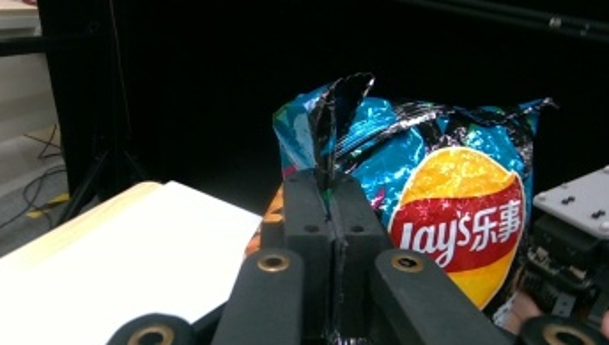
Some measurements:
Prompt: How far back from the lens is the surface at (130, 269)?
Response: Close to 17.9 in.

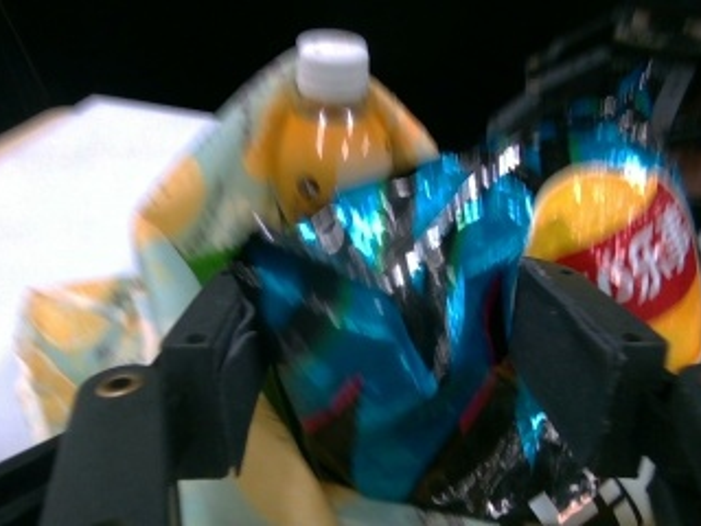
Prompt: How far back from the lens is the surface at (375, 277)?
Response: Close to 3.9 in.

